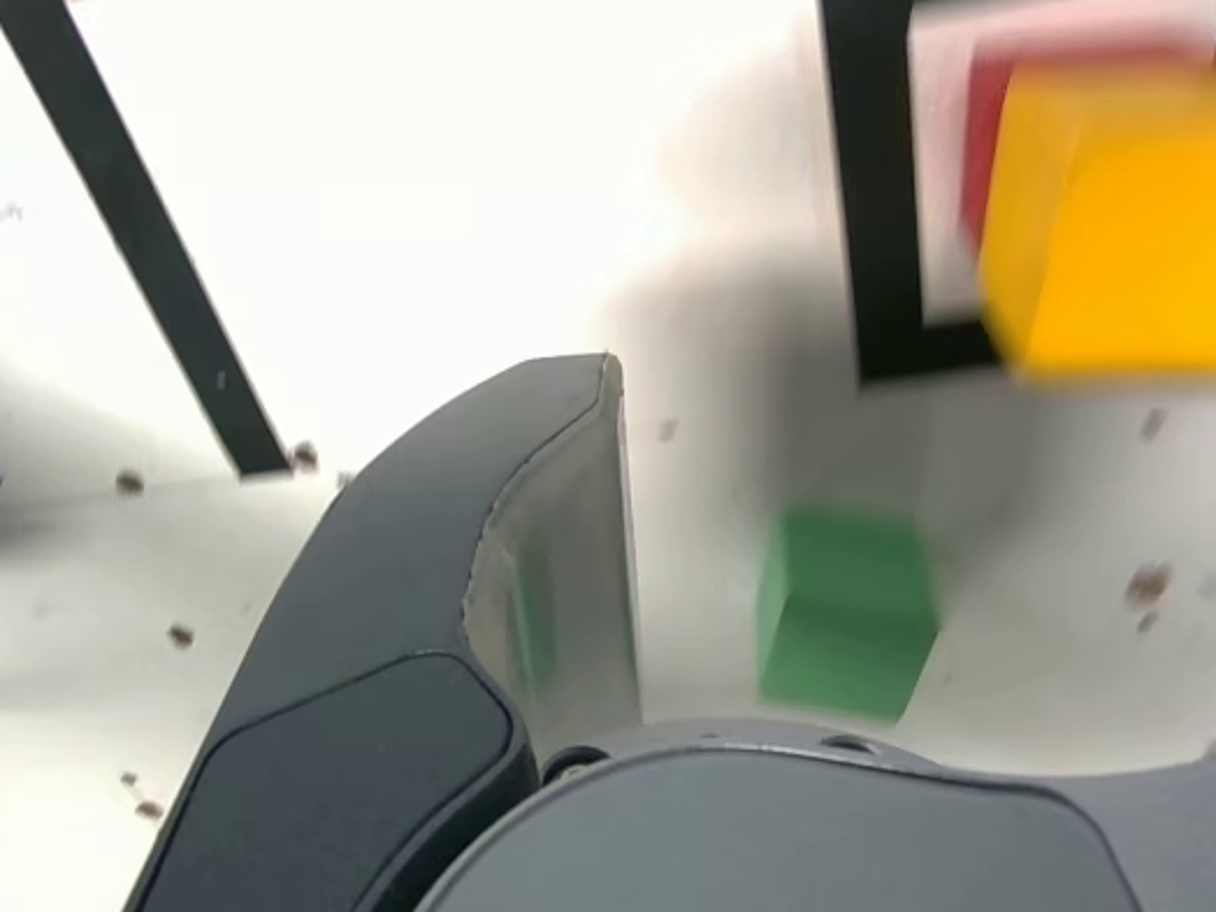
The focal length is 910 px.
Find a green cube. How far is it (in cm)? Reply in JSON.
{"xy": [845, 613], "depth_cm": 22.9}
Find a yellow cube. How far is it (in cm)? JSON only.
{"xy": [1170, 207], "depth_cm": 12.9}
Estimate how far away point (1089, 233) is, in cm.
13.3
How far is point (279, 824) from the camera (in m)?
0.064
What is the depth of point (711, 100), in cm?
20.5
